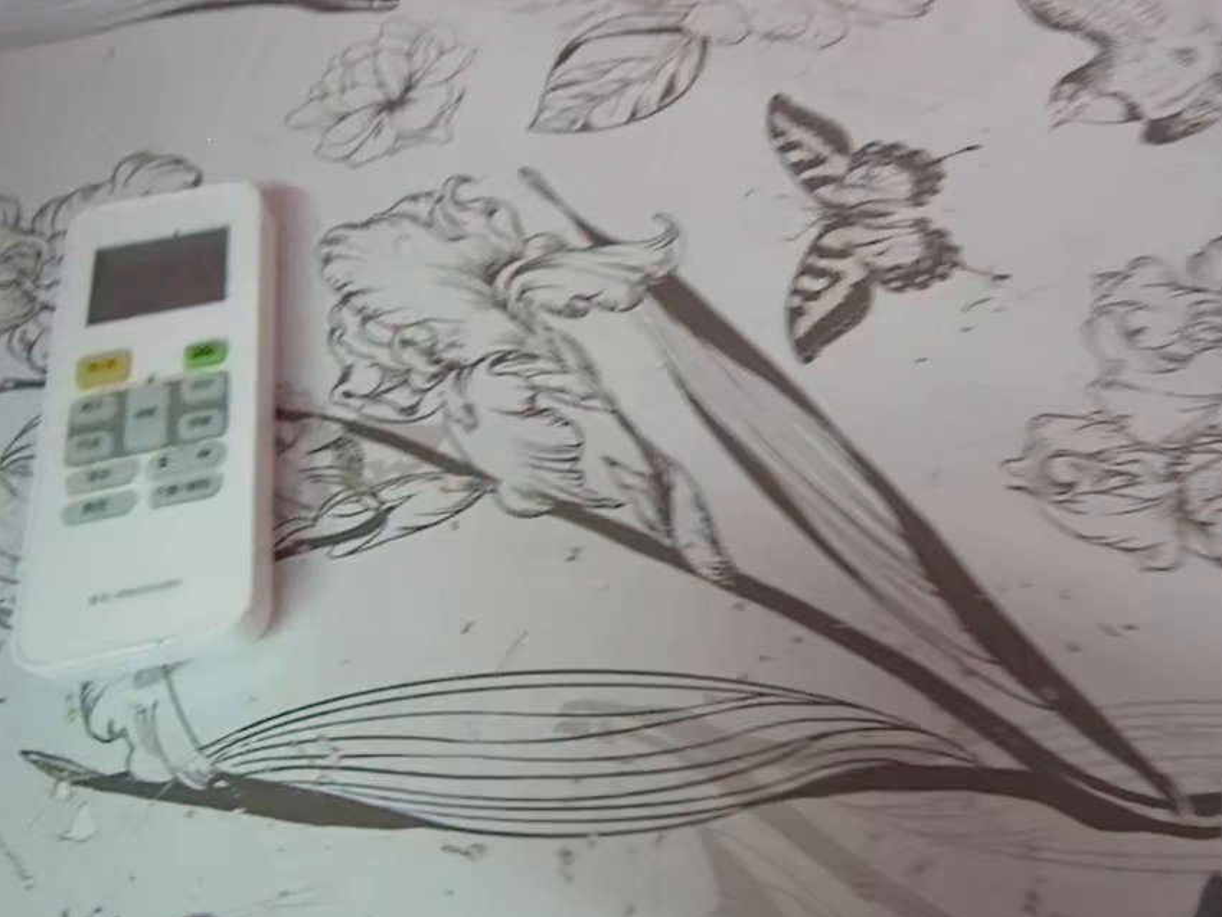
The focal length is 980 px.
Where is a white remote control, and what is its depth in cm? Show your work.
Location: (146, 573)
Edge pixels: (39, 428), (272, 431)
Apparent span = sqrt((272 - 39)^2 + (431 - 428)^2) = 233 px
True span ≈ 6.0 cm
Distance = focal length * true span / apparent span = 980 * 6.0 / 233 = 25.2 cm
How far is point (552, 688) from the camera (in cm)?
23.4
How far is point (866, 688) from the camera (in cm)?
23.3
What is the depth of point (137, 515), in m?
0.239
